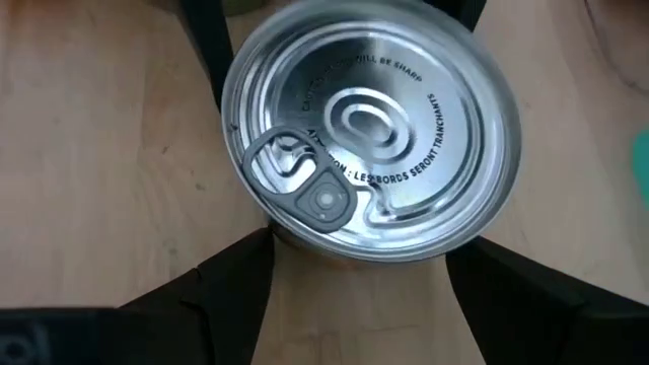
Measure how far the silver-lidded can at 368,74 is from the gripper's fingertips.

Approximately 0.052 m.

